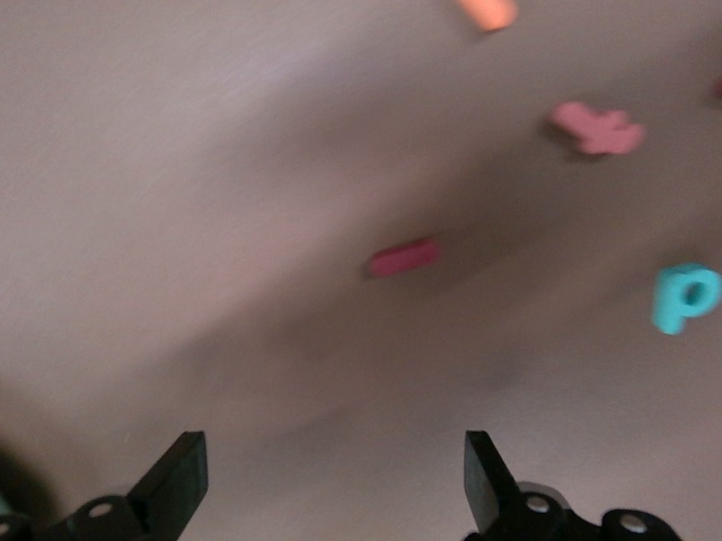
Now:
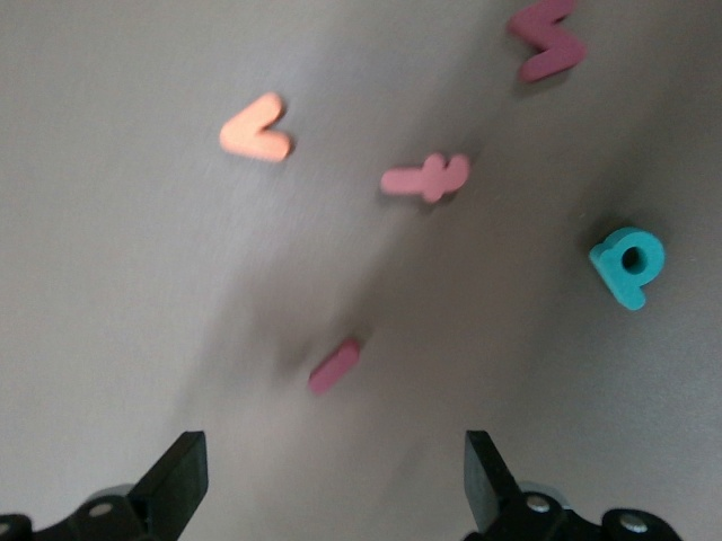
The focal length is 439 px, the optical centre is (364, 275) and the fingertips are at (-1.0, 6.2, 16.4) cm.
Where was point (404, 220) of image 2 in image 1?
[548, 156]
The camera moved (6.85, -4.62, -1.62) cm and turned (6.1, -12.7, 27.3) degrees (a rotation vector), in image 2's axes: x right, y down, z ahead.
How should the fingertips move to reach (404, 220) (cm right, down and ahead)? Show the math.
Match in image 1: (548, 156)
Lens distortion: small
Corrected for the turn = (548, 156) rotated by (-6.1, 12.7, -27.3) degrees = (589, 94)
Shift in x = 589 - 404 = 185 px
Pixels from centre = 589 - 364 = 225 px
Depth = (focal length * move right - pixels from centre * move ahead) / shift = (439 * 6.85 - 225 * (-1.62)) / 185 = (3007.15 - (-364.5)) / 185 = 3371.65 / 185 = 18.2 cm
Right of the camera = (x - centre x) * depth / focal length = (404 - 364) * 18.2 / 439 = 1.7 cm
Down from the camera = (y - centre y) * depth / focal length = (220 - 275) * 18.2 / 439 = -2.3 cm
Offset = (right, down, depth) - fingertips = (1.7, -2.3, 18.2) - (-1.0, 6.2, 16.4) = (2.7, -8.5, 1.8) cm
Would closing now pinch that exact spot? no
